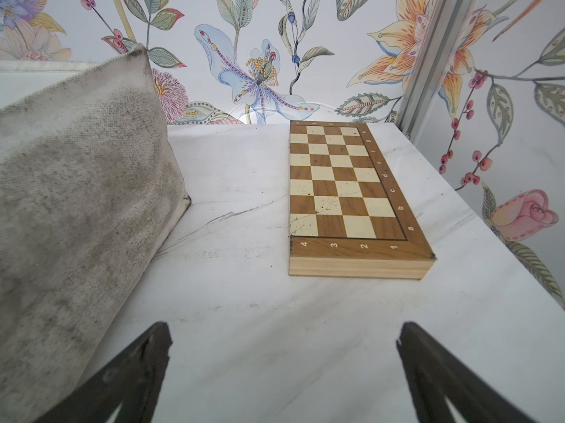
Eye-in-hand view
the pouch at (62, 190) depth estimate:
13 cm
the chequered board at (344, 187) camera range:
26 cm
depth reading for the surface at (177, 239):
24 cm
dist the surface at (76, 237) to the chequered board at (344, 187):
22 cm
